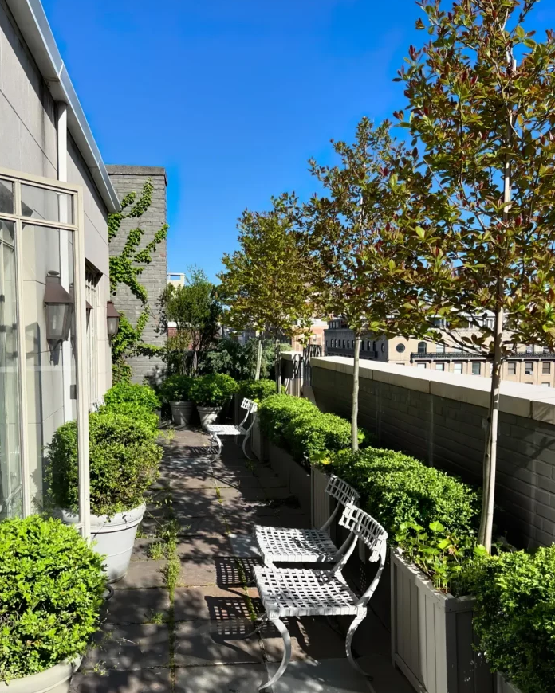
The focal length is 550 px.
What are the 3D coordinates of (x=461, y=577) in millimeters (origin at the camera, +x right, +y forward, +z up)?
(954, 2853, -1203)

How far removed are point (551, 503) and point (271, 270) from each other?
20.3 feet

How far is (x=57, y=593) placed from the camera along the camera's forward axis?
2.39 meters

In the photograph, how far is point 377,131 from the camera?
18.1 ft

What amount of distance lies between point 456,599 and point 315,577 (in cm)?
126

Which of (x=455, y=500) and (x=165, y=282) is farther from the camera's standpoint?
(x=165, y=282)

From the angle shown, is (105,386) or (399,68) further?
(105,386)

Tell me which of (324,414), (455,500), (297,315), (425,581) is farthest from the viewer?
(297,315)

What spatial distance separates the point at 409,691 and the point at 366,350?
1577 cm

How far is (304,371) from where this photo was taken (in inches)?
383

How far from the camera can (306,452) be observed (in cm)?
577

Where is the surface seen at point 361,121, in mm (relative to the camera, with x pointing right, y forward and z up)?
(834, 5515, 2233)

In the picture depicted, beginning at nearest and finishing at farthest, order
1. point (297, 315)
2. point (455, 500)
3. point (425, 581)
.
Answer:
1. point (425, 581)
2. point (455, 500)
3. point (297, 315)

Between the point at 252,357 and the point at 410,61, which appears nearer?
the point at 410,61

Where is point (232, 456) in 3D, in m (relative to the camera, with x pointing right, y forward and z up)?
(-0.77, 9.36, -1.88)

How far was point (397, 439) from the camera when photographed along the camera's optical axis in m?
5.59

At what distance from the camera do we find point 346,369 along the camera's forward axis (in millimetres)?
7167

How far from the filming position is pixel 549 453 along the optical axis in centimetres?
322

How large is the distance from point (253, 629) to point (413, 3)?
397 cm

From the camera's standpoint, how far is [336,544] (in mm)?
4933

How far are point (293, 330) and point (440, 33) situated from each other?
7159 mm

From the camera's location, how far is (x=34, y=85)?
4.65 meters

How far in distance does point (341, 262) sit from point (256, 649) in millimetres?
3630
